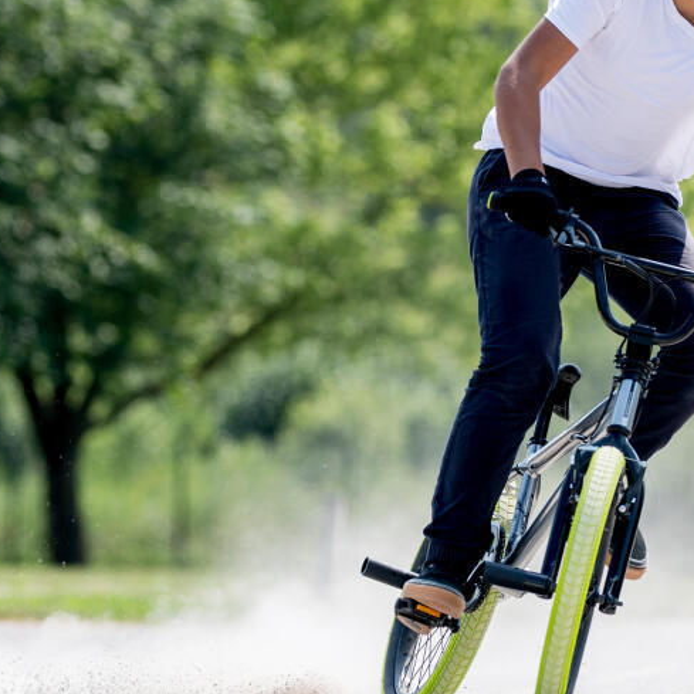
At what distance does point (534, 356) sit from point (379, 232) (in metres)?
47.5

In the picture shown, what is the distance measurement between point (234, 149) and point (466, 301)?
29.6 feet

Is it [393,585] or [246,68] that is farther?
[246,68]

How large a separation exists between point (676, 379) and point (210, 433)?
52.2 metres

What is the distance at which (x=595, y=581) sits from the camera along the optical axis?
12229mm

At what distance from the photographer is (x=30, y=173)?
47105mm

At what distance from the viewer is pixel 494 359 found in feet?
41.0

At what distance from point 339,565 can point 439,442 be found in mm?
34415

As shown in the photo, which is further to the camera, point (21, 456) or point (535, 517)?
point (21, 456)

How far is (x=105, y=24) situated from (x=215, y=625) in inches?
1068

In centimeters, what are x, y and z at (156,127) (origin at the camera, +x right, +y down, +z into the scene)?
(-211, -244, 5159)

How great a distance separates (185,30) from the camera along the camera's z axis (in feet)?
169

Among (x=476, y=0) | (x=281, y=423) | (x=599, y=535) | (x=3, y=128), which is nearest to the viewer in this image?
(x=599, y=535)

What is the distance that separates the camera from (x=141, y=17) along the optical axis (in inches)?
2017

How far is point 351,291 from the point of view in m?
58.5

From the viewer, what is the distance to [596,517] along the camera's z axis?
1222 cm

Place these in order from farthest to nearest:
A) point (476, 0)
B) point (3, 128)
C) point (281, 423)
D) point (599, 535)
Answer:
point (281, 423)
point (476, 0)
point (3, 128)
point (599, 535)

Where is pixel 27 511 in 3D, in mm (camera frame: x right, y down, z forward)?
(-4042, 2085, 58856)

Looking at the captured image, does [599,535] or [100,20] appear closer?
[599,535]

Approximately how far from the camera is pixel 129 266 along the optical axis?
49.7 metres

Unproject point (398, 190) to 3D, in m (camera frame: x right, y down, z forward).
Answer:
(0.67, -2.04, 60.61)

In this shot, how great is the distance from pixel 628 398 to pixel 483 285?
1.73ft

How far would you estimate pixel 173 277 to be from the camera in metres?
50.3
